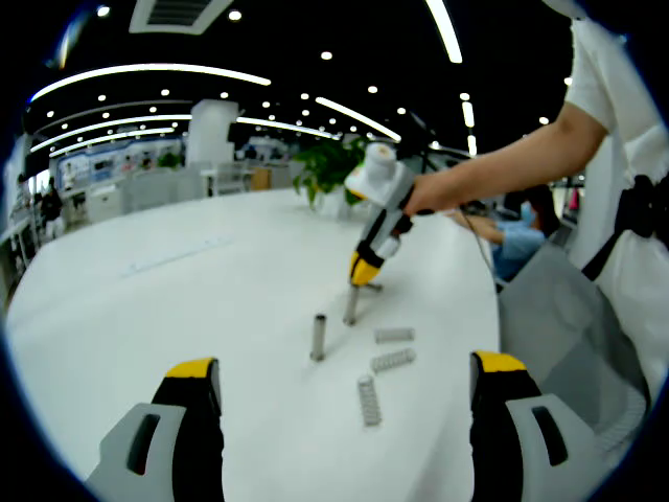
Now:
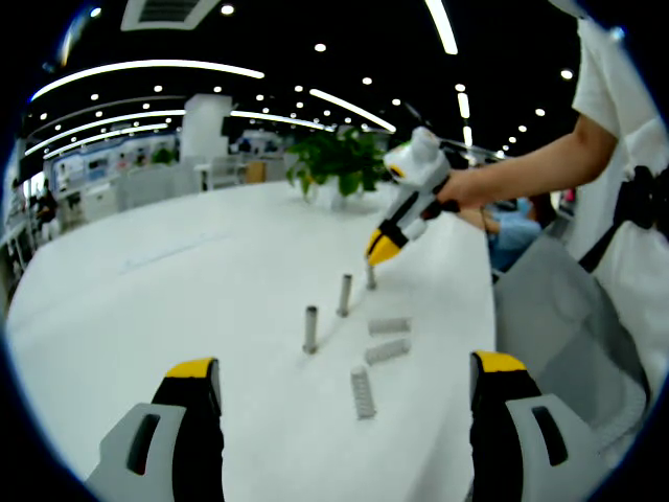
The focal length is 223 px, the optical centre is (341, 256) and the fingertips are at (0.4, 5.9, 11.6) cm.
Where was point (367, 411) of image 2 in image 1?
[373, 419]
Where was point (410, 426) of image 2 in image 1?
[414, 432]
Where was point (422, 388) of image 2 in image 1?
[426, 396]
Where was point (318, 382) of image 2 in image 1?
[324, 390]
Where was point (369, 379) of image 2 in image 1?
[375, 387]
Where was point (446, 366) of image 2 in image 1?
[448, 373]
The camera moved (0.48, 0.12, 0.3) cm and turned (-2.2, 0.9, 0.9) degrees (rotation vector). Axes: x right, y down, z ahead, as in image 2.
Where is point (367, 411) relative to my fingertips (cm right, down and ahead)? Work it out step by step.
Match in image 1: (373, 419)
Lens distortion: too large to triangulate
Depth by eye ≈ 16.2 cm
Right of the camera ≈ 2.3 cm
Down from the camera ≈ 13.9 cm
Offset = (right, down, depth) - fingertips = (2.3, 13.9, 16.2) - (0.4, 5.9, 11.6) = (1.9, 8.0, 4.6) cm
Between the fingers? no
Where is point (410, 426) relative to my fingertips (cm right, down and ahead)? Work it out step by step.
Match in image 1: (414, 432)
Lens distortion: too large to triangulate
Depth by eye ≈ 14.8 cm
Right of the camera ≈ 6.1 cm
Down from the camera ≈ 15.1 cm
Offset = (right, down, depth) - fingertips = (6.1, 15.1, 14.8) - (0.4, 5.9, 11.6) = (5.7, 9.2, 3.2) cm
Between the fingers? no
